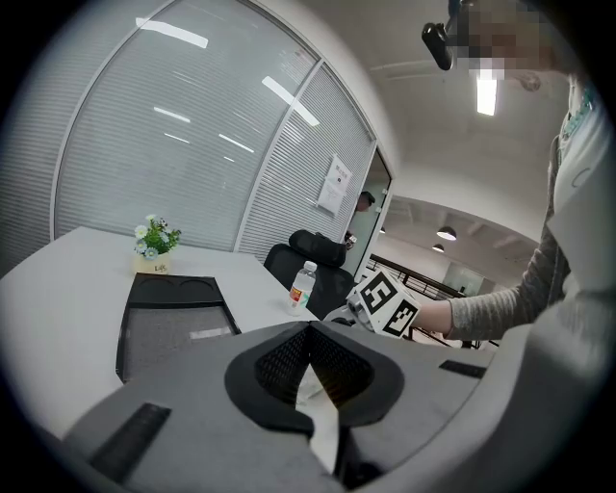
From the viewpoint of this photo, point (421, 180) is 1930mm away.
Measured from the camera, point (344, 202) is 1406mm away.
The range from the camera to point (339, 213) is 1410mm.
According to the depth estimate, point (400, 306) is 164mm from the camera.
